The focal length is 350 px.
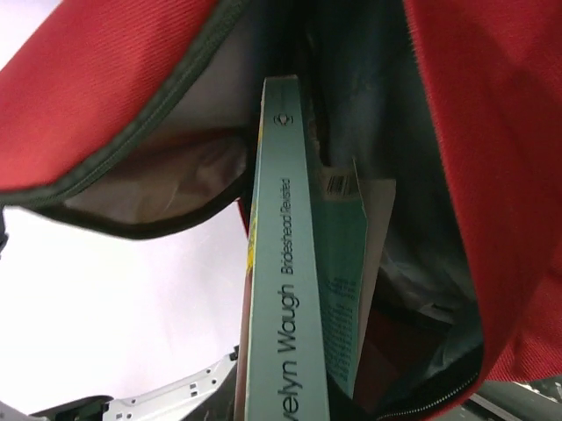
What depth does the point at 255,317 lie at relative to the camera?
7.6cm

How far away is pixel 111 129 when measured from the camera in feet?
0.259

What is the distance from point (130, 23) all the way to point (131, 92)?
0.59 inches

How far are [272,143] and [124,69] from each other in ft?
0.158

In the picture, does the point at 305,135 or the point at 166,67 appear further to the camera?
the point at 305,135

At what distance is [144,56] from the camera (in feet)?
0.249

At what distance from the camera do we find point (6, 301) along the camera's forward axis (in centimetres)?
39.4

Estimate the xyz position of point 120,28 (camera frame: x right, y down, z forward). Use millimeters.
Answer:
(-36, -41, 75)

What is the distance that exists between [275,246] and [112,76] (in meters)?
0.055

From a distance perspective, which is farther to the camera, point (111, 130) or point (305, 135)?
point (305, 135)

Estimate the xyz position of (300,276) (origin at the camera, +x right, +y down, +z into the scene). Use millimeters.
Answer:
(4, 15, 85)

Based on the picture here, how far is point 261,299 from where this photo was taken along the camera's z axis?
0.259ft

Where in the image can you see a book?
(285, 289)

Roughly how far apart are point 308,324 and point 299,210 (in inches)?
1.31

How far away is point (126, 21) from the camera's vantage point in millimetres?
75

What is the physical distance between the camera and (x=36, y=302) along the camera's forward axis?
398 mm

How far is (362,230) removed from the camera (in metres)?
0.125
